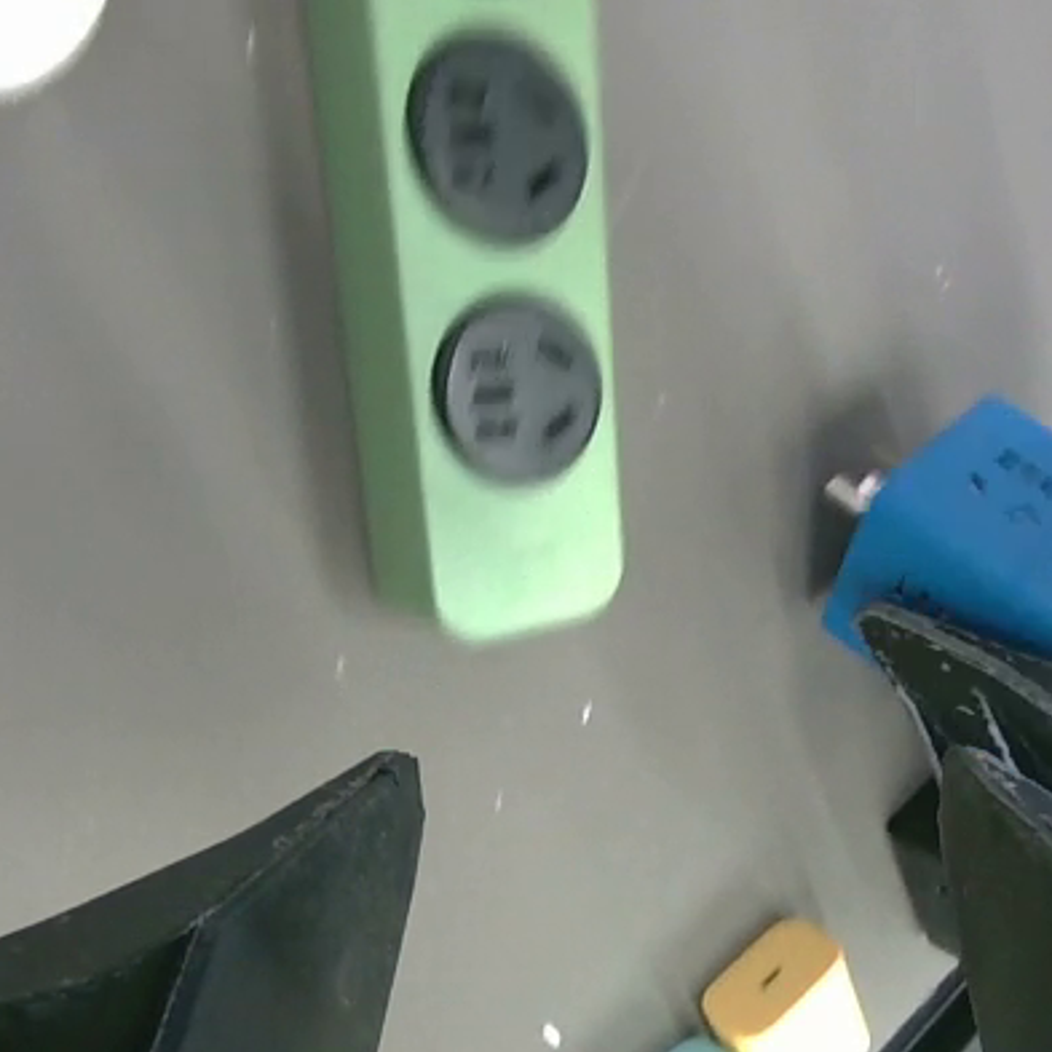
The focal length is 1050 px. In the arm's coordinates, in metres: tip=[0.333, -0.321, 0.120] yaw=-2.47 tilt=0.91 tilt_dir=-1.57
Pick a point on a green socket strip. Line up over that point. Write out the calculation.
Green socket strip: at (456, 103)
Where the gripper would land: (389, 657)
Error right in the image ≈ 0.004 m
Error up in the image ≈ 0.104 m
Image right, in the arm's axes = (cos(yaw), sin(yaw)) = (cos(-2.47), sin(-2.47)) = (-0.783, -0.622)
Image up, in the arm's axes = (-sin(yaw), cos(yaw)) = (0.622, -0.783)
Move = error right · image right + error up · image up = 0.004 · (-0.783, -0.622) + 0.104 · (0.622, -0.783) = (0.062, -0.084) m
Target = tip + move = (0.333, -0.321) + (0.062, -0.084) = (0.395, -0.405) m
Length of the move = √(0.062² + (-0.084)²) = 0.104 m
Lined up to begin with (within 0.02 m)? 0.104 ≥ 0.02, so no
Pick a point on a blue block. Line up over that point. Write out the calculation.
Blue block: at (1005, 534)
Where the gripper would land: (389, 657)
Error right in the image ≈ 0.135 m
Error up in the image ≈ 0.023 m
Image right, in the arm's axes = (cos(yaw), sin(yaw)) = (cos(-2.47), sin(-2.47)) = (-0.783, -0.622)
Image up, in the arm's axes = (-sin(yaw), cos(yaw)) = (0.622, -0.783)
Move = error right · image right + error up · image up = 0.135 · (-0.783, -0.622) + 0.023 · (0.622, -0.783) = (-0.091, -0.102) m
Target = tip + move = (0.333, -0.321) + (-0.091, -0.102) = (0.242, -0.423) m
Length of the move = √((-0.091)² + (-0.102)²) = 0.137 m
Lined up to begin with (within 0.02 m)? 0.137 ≥ 0.02, so no
